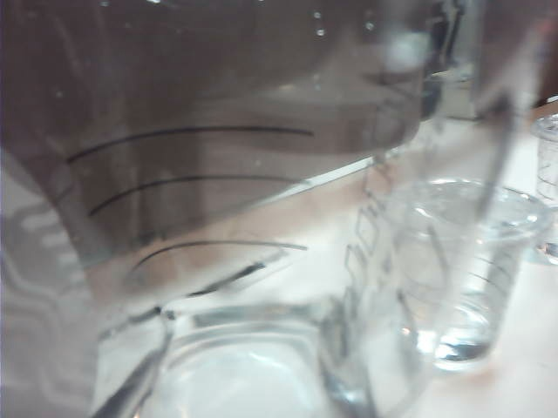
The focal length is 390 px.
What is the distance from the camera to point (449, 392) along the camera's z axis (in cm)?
25.2

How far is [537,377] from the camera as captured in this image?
255 millimetres

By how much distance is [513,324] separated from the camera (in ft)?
0.992

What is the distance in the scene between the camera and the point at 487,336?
0.278m

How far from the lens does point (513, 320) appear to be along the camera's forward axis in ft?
1.006

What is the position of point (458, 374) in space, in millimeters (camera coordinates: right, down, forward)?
(114, 109, 264)

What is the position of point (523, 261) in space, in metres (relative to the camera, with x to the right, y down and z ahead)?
(0.226, 0.049, 0.379)

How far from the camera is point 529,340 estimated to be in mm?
286

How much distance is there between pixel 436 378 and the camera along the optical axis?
263mm

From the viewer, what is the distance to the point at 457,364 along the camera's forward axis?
0.886ft

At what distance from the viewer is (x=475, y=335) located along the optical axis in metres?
0.270
